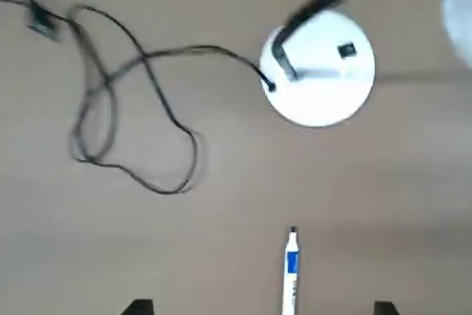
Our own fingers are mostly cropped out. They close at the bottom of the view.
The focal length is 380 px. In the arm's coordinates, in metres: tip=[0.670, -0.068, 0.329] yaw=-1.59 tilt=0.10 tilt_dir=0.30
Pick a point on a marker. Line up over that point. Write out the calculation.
Marker: at (291, 251)
Spot straight below the gripper: (291, 217)
Gap right in the picture ≈ 0.000 m
Gap up in the picture ≈ -0.043 m
Picture right, in the arm's axes = (cos(yaw), sin(yaw)) = (cos(-1.59), sin(-1.59)) = (-0.019, -1.000)
Picture up, in the arm's axes = (-sin(yaw), cos(yaw)) = (1.000, -0.019)
Move = gap right · picture right + gap up · picture up = 0.000 · (-0.019, -1.000) + (-0.043) · (1.000, -0.019) = (-0.043, 0.001) m
Goal = tip + move = (0.670, -0.068) + (-0.043, 0.001) = (0.627, -0.067) m
Distance to move = √((-0.043)² + 0.001²) = 0.043 m
Lined up before the move (within 0.02 m)? 0.043 ≥ 0.02, so no
